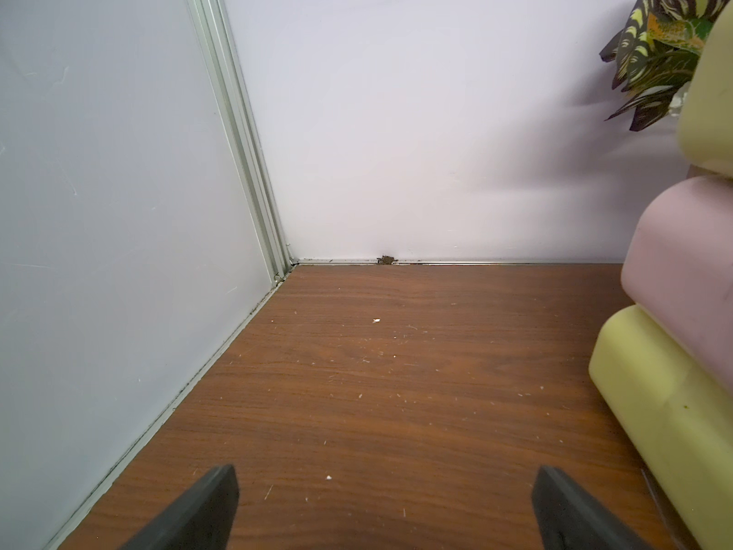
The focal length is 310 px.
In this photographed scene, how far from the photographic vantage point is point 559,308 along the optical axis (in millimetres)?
337

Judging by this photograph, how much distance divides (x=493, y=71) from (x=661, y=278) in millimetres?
313

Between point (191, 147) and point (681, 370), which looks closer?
point (681, 370)

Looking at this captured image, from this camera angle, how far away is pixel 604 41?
1.110ft

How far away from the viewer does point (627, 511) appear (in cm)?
16.7

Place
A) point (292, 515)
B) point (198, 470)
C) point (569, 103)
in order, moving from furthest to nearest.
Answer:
1. point (569, 103)
2. point (198, 470)
3. point (292, 515)

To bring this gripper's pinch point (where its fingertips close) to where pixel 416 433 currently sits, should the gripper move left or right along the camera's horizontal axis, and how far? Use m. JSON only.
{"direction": "right", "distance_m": 0.035}

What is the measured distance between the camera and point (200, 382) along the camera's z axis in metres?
0.31

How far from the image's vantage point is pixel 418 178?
45.1 cm

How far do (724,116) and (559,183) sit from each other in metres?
0.31

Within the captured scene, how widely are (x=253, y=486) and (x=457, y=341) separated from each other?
0.703 ft

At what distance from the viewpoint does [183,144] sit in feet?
1.22

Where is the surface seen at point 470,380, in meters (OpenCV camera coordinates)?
(0.094, 0.089, 0.266)

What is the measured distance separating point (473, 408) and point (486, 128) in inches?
12.82

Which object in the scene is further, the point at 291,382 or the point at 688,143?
the point at 291,382

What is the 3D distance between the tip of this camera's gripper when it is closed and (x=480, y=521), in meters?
0.13

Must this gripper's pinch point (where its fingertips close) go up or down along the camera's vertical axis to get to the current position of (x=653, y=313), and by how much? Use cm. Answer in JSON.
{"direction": "up", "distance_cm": 3.8}

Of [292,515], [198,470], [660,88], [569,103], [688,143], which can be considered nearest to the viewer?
[688,143]

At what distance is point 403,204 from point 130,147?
0.32 meters

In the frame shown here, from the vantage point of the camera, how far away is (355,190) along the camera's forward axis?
0.48 meters

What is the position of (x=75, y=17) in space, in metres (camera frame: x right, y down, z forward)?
(-0.233, -0.192, 0.275)

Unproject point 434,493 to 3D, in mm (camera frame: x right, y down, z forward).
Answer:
(44, 133, 190)

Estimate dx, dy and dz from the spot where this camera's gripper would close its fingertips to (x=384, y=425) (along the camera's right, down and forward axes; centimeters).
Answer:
(1.1, 5.5, 14.8)

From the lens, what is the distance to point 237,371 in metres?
0.32

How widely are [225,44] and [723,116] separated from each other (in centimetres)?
47.8

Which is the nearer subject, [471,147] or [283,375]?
[283,375]

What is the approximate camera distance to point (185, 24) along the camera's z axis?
1.232 feet
